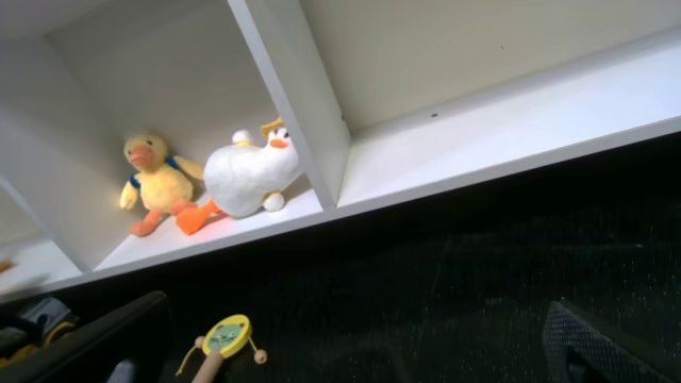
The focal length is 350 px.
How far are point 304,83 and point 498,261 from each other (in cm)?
24.2

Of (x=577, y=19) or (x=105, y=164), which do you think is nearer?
(x=577, y=19)

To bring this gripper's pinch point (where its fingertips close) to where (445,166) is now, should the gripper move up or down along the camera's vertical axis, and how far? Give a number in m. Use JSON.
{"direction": "up", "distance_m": 0.056}

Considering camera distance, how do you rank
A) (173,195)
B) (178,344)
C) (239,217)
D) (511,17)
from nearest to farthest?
(178,344), (239,217), (511,17), (173,195)

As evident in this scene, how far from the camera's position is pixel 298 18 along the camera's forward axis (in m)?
0.381

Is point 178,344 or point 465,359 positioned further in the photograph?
point 465,359

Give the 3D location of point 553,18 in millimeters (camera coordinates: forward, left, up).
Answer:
(398, -248, 203)

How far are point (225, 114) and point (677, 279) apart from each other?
1.521 ft

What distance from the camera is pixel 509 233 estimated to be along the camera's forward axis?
0.332 metres

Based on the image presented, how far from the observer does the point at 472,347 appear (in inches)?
9.90

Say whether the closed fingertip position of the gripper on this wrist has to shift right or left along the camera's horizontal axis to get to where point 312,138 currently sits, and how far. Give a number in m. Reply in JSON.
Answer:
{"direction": "left", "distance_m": 0.024}

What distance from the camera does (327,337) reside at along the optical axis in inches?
12.22

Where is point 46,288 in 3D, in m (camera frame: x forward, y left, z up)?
(0.437, 0.370, -0.119)

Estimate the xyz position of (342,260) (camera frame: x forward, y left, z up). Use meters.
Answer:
(0.396, -0.004, -0.074)

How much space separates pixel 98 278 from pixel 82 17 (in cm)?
30.9

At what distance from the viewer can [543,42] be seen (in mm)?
410

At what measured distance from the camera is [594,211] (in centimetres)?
31.5

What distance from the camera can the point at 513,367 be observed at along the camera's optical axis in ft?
0.753

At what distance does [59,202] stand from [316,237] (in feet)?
0.985

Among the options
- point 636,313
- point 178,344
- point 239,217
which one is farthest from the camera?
point 239,217

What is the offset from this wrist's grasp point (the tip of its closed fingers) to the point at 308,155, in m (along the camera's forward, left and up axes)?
(0.199, 0.026, 0.064)

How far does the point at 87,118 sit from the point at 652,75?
0.625 metres

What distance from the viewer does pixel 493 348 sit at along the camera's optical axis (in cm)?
24.5

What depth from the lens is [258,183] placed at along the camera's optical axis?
1.133ft

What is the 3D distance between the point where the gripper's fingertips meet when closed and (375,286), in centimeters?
25.2

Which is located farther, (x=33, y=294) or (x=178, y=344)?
(x=33, y=294)

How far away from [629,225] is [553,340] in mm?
275
